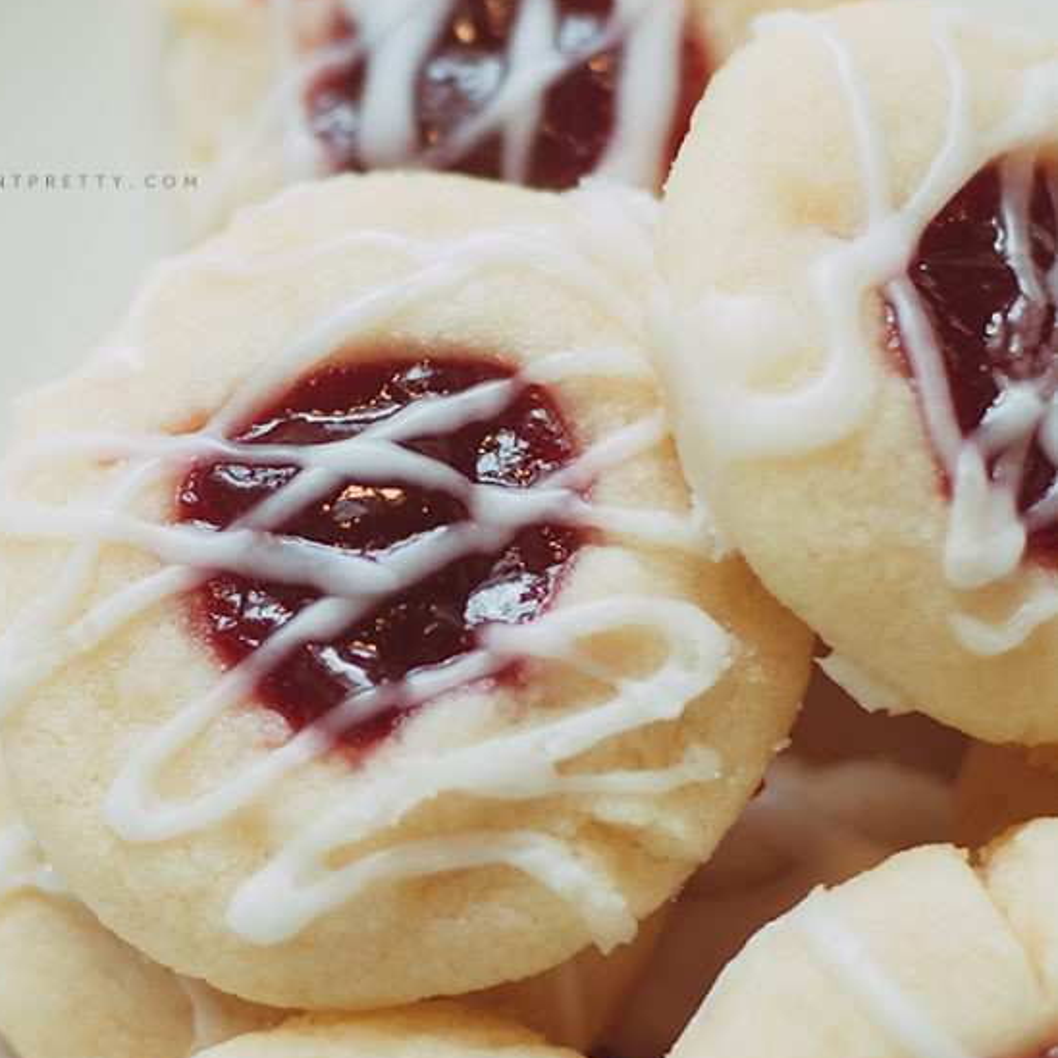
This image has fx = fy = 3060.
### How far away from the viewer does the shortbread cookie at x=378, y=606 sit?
18 centimetres

